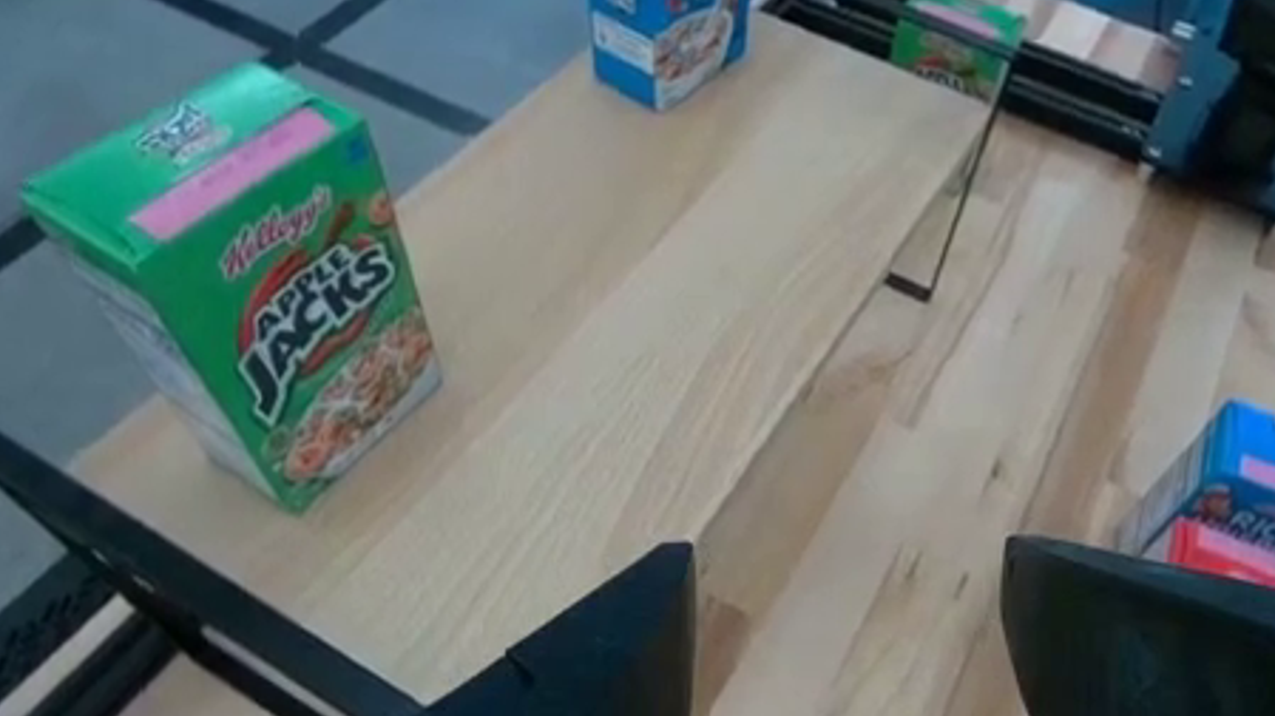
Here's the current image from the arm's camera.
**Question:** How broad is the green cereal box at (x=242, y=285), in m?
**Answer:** Somewhere near 0.083 m.

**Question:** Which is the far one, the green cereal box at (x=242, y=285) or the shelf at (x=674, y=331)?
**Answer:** The shelf, it's more distant.

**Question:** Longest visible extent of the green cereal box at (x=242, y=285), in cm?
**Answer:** Looks like 12.4 cm.

